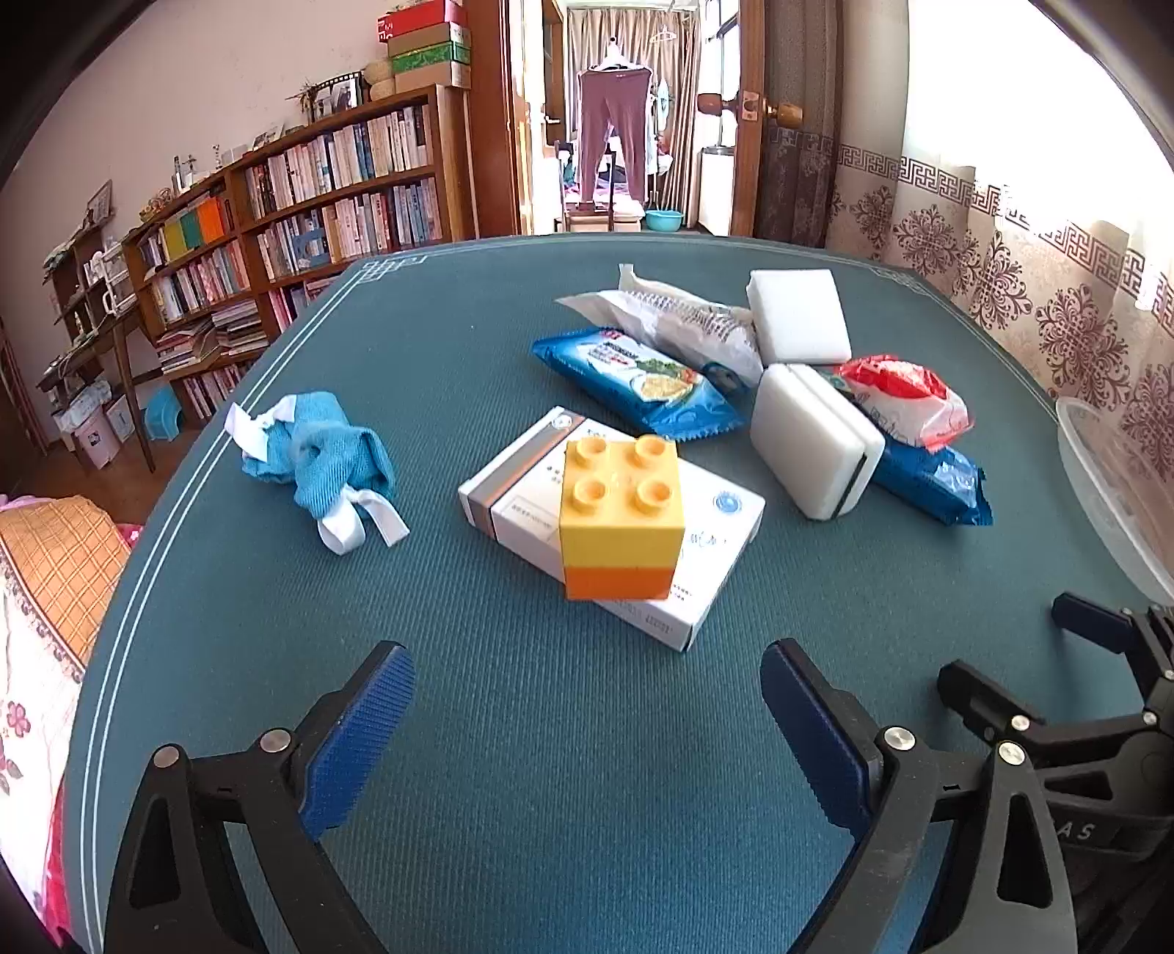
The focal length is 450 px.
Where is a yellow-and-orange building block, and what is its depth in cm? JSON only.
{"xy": [622, 514], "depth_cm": 11.2}
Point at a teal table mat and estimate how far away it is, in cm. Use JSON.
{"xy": [514, 734], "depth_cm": 12.8}
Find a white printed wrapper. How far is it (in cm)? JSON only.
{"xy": [676, 316], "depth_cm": 22.9}
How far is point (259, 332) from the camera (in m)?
1.28
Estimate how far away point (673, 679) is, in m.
0.14
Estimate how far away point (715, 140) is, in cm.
289.7
